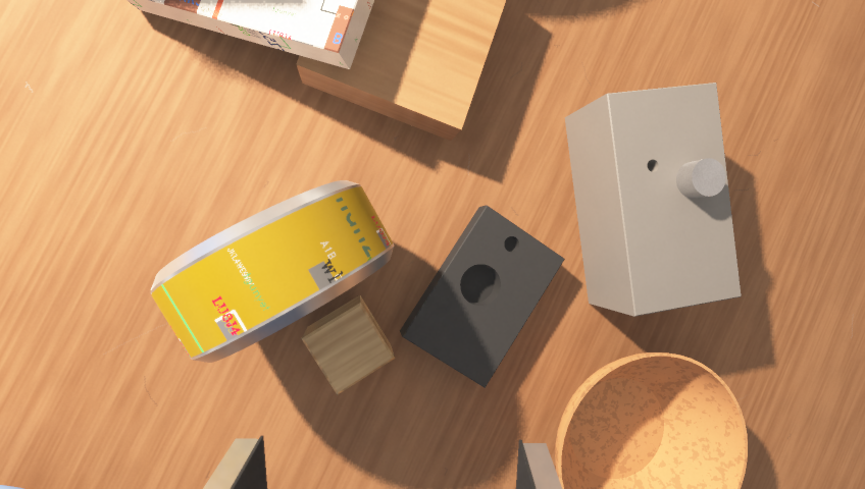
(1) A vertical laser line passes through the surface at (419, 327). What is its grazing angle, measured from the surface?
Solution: about 90°
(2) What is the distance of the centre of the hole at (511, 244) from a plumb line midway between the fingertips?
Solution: about 9cm
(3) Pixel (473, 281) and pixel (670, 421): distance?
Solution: about 13cm
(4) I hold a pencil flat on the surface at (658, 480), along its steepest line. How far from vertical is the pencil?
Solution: about 41°
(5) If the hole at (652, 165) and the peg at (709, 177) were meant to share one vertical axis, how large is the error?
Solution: about 2cm
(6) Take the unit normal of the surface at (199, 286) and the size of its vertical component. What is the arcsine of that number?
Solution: about 66°
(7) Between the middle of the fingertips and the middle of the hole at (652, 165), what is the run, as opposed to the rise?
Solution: about 15cm
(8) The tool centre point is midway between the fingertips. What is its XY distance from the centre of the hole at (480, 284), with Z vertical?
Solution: about 6cm
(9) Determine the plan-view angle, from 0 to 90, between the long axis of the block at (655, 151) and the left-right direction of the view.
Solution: about 82°
